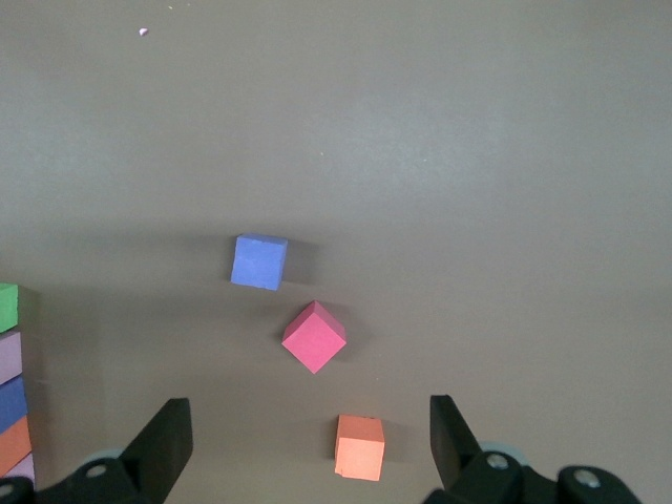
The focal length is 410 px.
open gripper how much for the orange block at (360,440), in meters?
0.064 m

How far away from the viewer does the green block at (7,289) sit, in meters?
0.543 m

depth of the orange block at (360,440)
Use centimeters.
54.5 cm

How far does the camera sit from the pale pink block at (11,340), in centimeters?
55.2 cm

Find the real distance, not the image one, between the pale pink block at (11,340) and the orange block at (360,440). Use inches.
19.6 in

